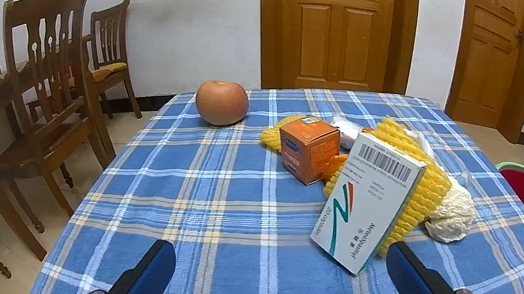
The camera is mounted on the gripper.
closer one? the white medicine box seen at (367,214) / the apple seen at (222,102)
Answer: The white medicine box
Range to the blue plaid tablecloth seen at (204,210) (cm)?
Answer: 22.2cm
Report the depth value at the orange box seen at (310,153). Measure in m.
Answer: 0.229m
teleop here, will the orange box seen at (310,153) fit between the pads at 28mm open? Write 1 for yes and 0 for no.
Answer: 0
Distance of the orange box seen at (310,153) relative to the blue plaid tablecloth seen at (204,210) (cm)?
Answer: 11.1cm
